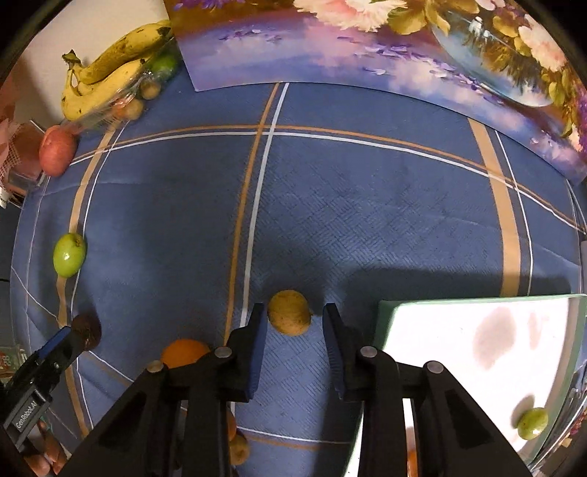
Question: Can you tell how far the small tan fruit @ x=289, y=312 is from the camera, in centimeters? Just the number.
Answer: 11.8

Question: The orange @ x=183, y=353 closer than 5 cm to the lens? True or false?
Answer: False

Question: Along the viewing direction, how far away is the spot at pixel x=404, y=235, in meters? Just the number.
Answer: 0.134

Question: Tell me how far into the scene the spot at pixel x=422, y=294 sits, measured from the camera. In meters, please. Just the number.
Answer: 0.126

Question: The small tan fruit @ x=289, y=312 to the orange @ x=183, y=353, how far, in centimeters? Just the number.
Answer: 6.7

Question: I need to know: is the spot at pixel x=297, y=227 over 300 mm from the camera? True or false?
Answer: False

